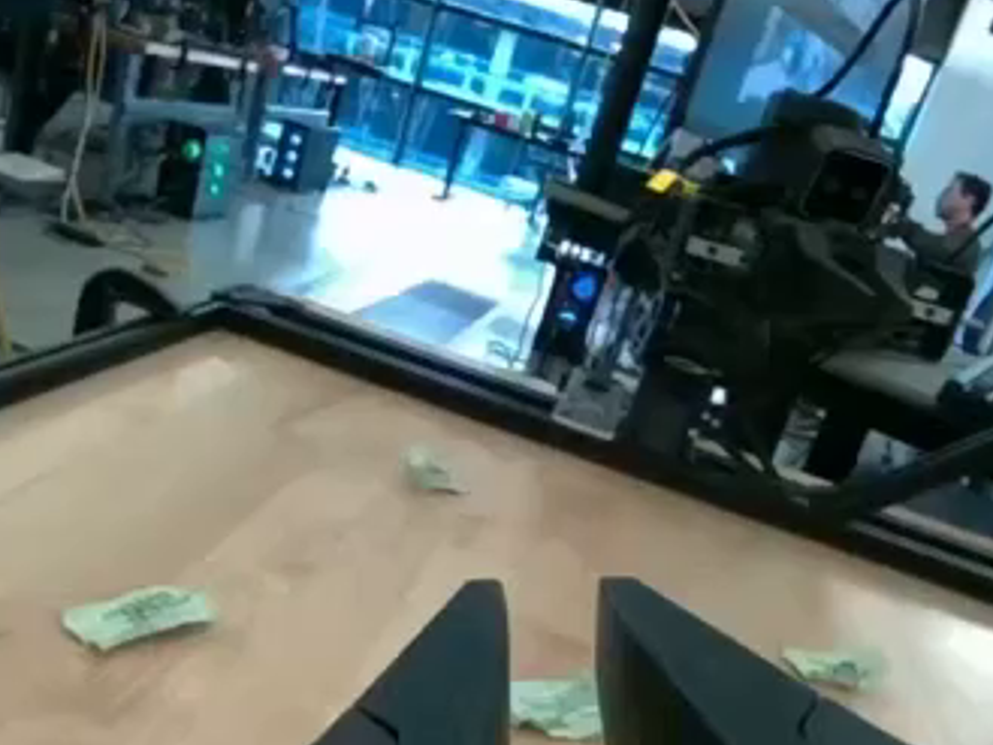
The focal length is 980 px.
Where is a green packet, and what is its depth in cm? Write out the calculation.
Pixel: (107, 622)
Edges: (74, 633), (206, 598)
Size in pixels = √((206 - 74)² + (633 - 598)²) = 137 px
Physical size ≈ 5.8 cm
Depth = focal length × physical size / size in pixels = 980 × 5.8 / 137 = 41.5 cm
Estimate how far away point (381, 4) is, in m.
4.594
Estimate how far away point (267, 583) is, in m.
0.456
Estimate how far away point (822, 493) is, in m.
0.745
